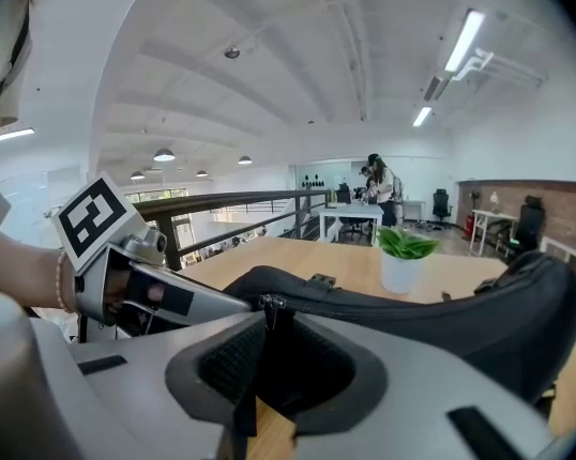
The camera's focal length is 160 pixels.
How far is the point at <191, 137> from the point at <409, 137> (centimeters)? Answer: 738.4
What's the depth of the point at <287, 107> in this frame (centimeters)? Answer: 442.1
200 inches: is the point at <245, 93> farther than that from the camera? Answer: no
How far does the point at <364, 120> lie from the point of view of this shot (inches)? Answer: 184.5
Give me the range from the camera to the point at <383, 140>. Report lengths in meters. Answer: 4.716
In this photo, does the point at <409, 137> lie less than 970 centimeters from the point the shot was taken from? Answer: yes
